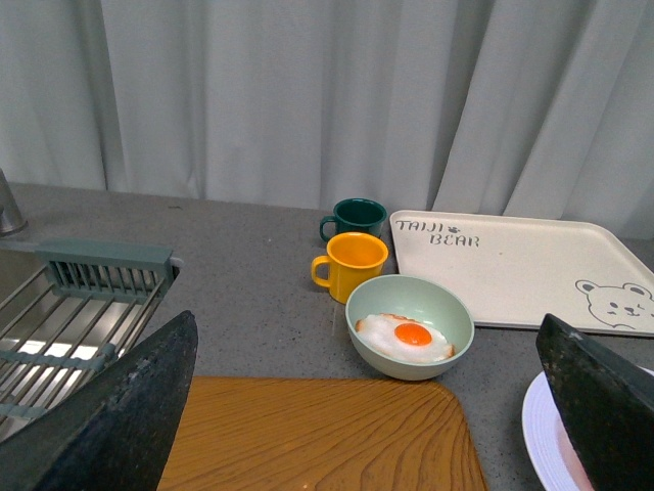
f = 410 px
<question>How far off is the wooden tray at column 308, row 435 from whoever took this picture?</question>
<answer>35.9 centimetres</answer>
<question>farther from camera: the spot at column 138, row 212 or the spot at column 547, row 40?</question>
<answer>the spot at column 138, row 212</answer>
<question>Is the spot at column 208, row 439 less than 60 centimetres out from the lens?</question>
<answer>yes</answer>
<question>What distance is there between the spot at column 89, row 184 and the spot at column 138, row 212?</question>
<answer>13.4 centimetres</answer>
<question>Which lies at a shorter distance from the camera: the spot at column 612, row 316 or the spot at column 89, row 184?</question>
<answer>the spot at column 612, row 316</answer>
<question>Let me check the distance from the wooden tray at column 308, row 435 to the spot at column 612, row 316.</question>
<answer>43.7 centimetres</answer>
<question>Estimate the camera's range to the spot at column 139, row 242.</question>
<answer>62.6 centimetres</answer>
